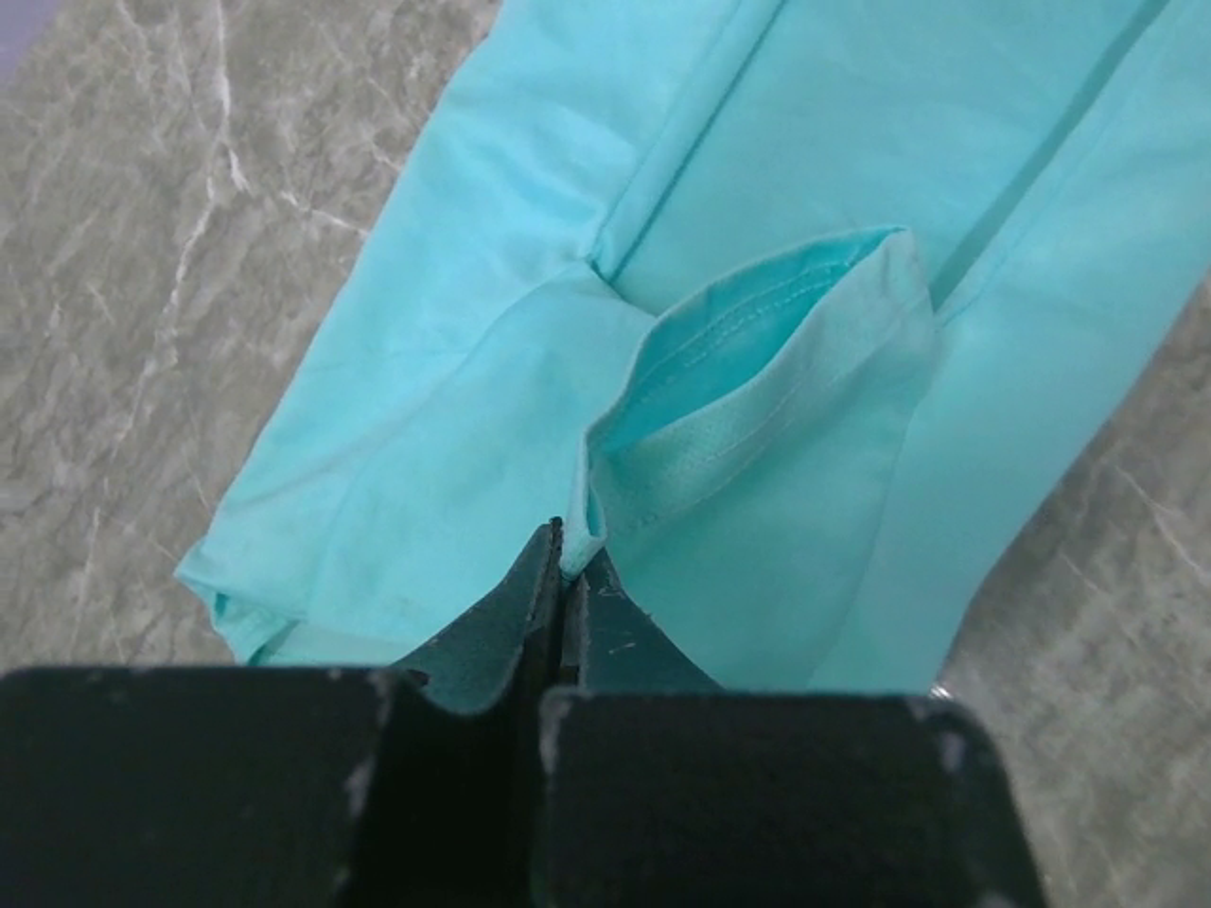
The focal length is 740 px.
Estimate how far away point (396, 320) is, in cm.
30.9
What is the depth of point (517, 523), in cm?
28.7
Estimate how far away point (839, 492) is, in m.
0.22
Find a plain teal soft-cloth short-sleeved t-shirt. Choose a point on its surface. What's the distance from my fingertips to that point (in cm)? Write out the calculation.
Where the fingertips would meet: pixel (573, 547), depth ≈ 14.9 cm
Plain teal soft-cloth short-sleeved t-shirt: pixel (767, 292), depth ≈ 18.8 cm
Ahead = object depth - fingertip depth = 18.8 - 14.9 = 3.9 cm
Right of the fingertips ≈ 4.8 cm
Down from the fingertips ≈ -6.0 cm
Total distance = √(ahead² + right² + down²) = √(3.9² + 4.8² + (-6.0)²) = 8.6 cm
